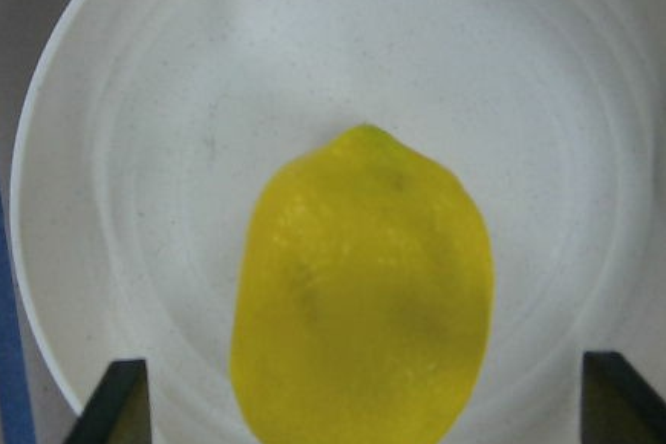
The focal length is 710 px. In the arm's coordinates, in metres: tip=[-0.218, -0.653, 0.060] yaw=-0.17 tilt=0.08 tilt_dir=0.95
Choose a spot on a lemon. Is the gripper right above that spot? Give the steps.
Lemon: at (363, 305)
Going straight down, the gripper lands at: (360, 373)
Offset right in the picture ≈ 0.000 m
Offset up in the picture ≈ 0.018 m
Picture right, in the arm's axes = (cos(yaw), sin(yaw)) = (cos(-0.17), sin(-0.17)) = (0.986, -0.169)
Picture up, in the arm's axes = (-sin(yaw), cos(yaw)) = (0.169, 0.986)
Move = offset right × picture right + offset up × picture up = 0.000 × (0.986, -0.169) + 0.018 × (0.169, 0.986) = (0.003, 0.018) m
Goal = tip + move = (-0.218, -0.653) + (0.003, 0.018) = (-0.215, -0.635) m
Distance to move = √(0.003² + 0.018²) = 0.018 m
Lined up (within 0.02 m)? 0.018 < 0.02, so yes
